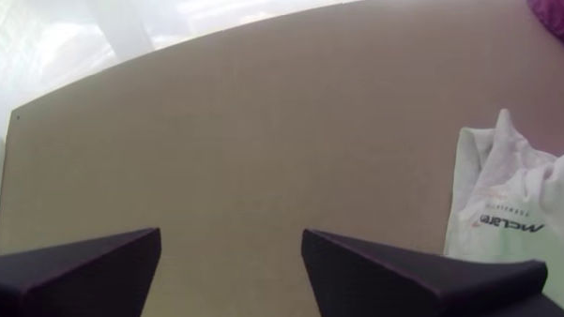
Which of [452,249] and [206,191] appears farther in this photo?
[206,191]

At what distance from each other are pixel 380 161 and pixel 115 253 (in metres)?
0.319

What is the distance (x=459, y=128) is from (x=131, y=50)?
0.684m

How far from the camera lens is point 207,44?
1.464 ft

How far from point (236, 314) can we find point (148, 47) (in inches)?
24.95

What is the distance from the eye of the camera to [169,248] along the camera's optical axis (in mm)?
311

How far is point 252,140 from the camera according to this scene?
0.367 meters

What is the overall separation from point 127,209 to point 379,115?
0.314 meters

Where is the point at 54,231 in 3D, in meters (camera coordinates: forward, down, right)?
(0.318, 0.092, -0.273)

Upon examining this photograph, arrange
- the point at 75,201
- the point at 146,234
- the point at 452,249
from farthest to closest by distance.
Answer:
1. the point at 75,201
2. the point at 452,249
3. the point at 146,234

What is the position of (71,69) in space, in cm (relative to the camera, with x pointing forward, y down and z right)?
(64.5, -21.9, -50.3)

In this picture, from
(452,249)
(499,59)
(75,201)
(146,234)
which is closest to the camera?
(146,234)

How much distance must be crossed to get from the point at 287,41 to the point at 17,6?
57.5cm

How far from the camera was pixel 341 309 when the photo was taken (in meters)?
0.080

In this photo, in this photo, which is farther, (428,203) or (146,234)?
(428,203)

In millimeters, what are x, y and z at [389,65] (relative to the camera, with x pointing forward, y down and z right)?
(413, -125, 150)

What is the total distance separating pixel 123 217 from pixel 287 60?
287 mm

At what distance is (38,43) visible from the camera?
54.9 centimetres

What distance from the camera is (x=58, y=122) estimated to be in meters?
0.395

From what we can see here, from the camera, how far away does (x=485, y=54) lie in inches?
16.66

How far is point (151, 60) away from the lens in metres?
0.439

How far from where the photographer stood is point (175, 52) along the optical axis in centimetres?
44.3
